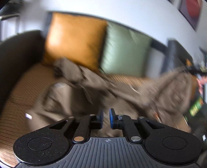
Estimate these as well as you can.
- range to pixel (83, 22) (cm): 51.2
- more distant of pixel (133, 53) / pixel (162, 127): pixel (133, 53)
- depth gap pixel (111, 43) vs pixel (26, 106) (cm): 29.9
